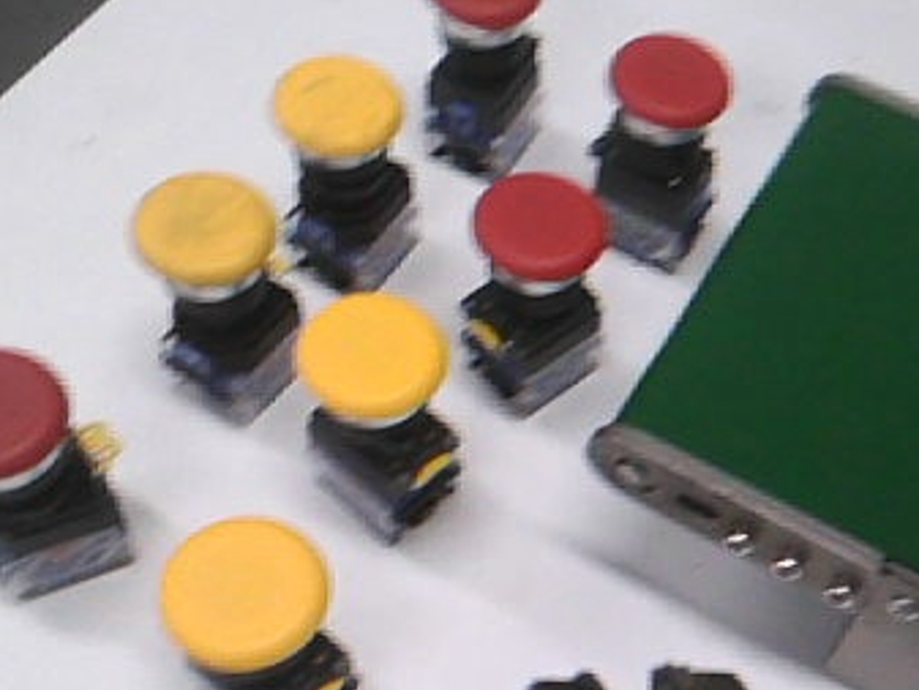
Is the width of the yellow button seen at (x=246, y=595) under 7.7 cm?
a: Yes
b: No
a: Yes
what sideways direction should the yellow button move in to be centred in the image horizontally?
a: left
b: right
b: right
